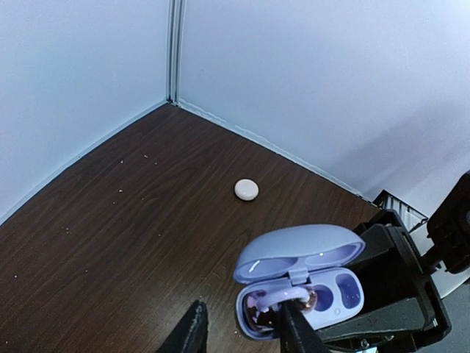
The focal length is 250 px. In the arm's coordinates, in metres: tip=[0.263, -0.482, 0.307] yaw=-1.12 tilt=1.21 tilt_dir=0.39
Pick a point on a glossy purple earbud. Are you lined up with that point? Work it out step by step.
Glossy purple earbud: pixel (283, 298)
Spot straight below the gripper: (243, 313)
Offset right in the image ≈ 0.014 m
Offset up in the image ≈ 0.004 m
Image right, in the arm's axes = (cos(yaw), sin(yaw)) = (cos(-1.12), sin(-1.12)) = (0.436, -0.900)
Image up, in the arm's axes = (-sin(yaw), cos(yaw)) = (0.900, 0.436)
Move = offset right × image right + offset up × image up = 0.014 × (0.436, -0.900) + 0.004 × (0.900, 0.436) = (0.010, -0.011) m
Target = tip + move = (0.263, -0.482) + (0.010, -0.011) = (0.273, -0.493) m
Length of the move = √(0.010² + (-0.011)²) = 0.015 m
Lined up (within 0.02 m)? 0.015 < 0.02, so yes
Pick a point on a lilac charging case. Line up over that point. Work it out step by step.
Lilac charging case: pixel (301, 272)
Spot straight below the gripper: (243, 313)
Offset right in the image ≈ 0.027 m
Offset up in the image ≈ 0.020 m
Image right, in the arm's axes = (cos(yaw), sin(yaw)) = (cos(-1.12), sin(-1.12)) = (0.436, -0.900)
Image up, in the arm's axes = (-sin(yaw), cos(yaw)) = (0.900, 0.436)
Move = offset right × image right + offset up × image up = 0.027 × (0.436, -0.900) + 0.020 × (0.900, 0.436) = (0.030, -0.016) m
Target = tip + move = (0.263, -0.482) + (0.030, -0.016) = (0.293, -0.498) m
Length of the move = √(0.030² + (-0.016)²) = 0.034 m
Lined up before moving (within 0.02 m)? 0.034 ≥ 0.02, so no
